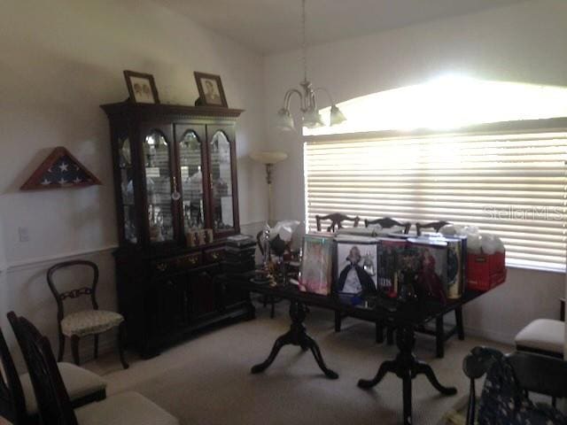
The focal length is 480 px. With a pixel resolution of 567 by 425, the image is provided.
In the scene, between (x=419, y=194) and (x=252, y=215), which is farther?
(x=252, y=215)

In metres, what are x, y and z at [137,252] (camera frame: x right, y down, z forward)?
(-1.16, 0.32, 3.82)

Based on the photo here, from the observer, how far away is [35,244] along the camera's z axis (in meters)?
3.56

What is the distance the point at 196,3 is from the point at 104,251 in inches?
87.8

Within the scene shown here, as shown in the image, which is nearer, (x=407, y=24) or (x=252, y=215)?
(x=407, y=24)

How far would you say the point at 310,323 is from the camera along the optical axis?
455cm

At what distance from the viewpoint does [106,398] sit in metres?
2.37

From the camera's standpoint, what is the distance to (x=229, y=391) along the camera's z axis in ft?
10.7

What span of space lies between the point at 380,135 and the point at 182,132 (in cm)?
180

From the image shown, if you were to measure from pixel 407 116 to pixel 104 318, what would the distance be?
3.10 m

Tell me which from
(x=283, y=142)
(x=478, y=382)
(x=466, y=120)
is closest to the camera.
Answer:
(x=478, y=382)

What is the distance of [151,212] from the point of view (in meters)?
3.94

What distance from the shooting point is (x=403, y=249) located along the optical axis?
8.41 feet

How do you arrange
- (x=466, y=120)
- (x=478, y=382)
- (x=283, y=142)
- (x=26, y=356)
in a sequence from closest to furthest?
(x=26, y=356) < (x=478, y=382) < (x=466, y=120) < (x=283, y=142)

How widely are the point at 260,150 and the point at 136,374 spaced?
269cm

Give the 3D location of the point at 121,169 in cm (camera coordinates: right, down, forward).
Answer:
(-133, -35, 394)

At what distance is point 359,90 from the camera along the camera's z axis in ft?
14.8

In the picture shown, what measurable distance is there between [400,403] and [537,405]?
154 cm

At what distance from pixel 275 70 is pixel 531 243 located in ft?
9.95

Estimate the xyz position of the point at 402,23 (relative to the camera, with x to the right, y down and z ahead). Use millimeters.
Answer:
(1012, -1607, 4074)

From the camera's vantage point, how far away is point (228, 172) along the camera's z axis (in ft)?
14.9

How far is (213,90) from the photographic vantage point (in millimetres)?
4422

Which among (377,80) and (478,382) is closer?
(478,382)
